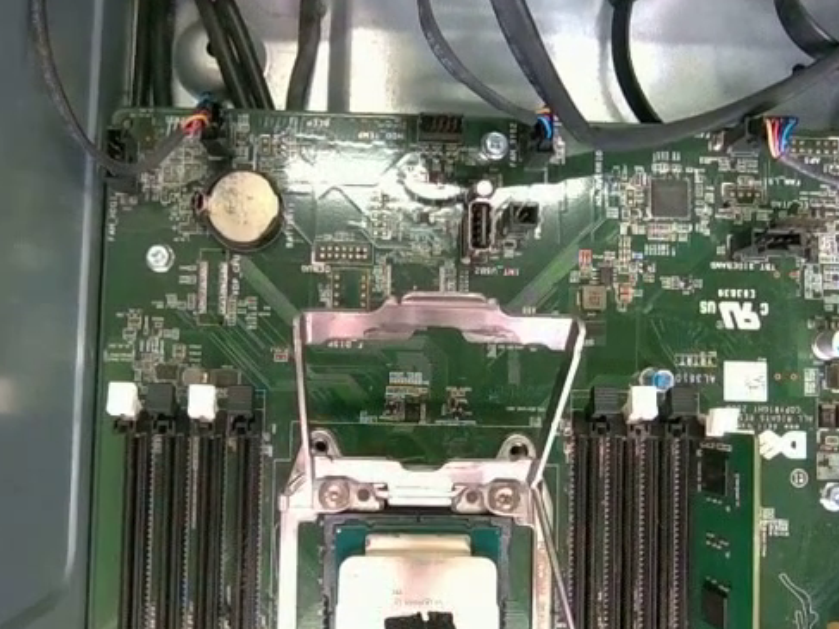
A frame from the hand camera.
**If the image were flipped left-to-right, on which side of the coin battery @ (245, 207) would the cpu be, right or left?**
left

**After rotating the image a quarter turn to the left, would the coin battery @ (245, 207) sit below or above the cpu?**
below

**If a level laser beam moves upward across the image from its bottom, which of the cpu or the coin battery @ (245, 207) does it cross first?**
the cpu

